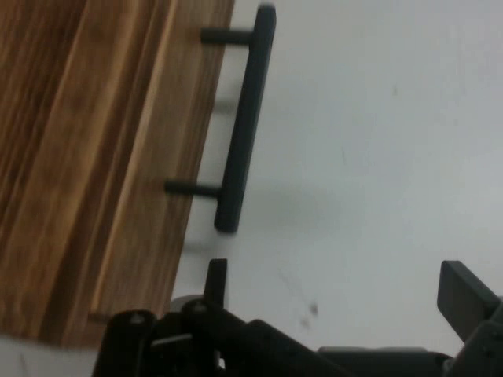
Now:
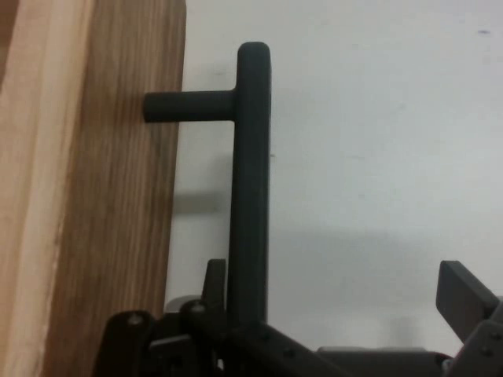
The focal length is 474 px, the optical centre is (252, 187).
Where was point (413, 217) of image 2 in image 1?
[484, 130]
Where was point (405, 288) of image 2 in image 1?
[474, 172]
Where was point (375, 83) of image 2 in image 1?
[468, 44]
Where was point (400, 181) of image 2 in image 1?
[478, 108]
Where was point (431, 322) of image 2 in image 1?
[488, 193]
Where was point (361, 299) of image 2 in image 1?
[443, 176]
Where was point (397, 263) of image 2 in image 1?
[470, 157]
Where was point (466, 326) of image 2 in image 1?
on the gripper
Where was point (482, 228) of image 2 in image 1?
out of view
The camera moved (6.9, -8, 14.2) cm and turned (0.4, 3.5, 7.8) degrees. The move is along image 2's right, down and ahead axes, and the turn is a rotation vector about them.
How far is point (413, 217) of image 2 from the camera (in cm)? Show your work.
Match in image 1: (484, 130)
Lens distortion: small
Without the rotation = (484, 130) rotated by (-0.4, -3.5, -7.8) degrees = (440, 107)
Shift in y = 107 − 217 = -110 px
Pixels from centre = 107 − 187 = -80 px
Depth = (focal length × move down − pixels from centre × move ahead) ÷ shift = (474 × (-8) − (-80) × 14.2) ÷ (-110) = (-3792 − (-1136)) ÷ (-110) = -2656 ÷ (-110) = 24.1 cm
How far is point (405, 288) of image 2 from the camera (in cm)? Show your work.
Match in image 1: (474, 172)
Lens distortion: small
Without the rotation = (474, 172) rotated by (-0.4, -3.5, -7.8) degrees = (436, 148)
Shift in y = 148 − 288 = -140 px
Pixels from centre = 148 − 187 = -39 px
Depth = (focal length × move down − pixels from centre × move ahead) ÷ shift = (474 × (-8) − (-39) × 14.2) ÷ (-140) = (-3792 − (-553.8)) ÷ (-140) = -3238.2 ÷ (-140) = 23.1 cm
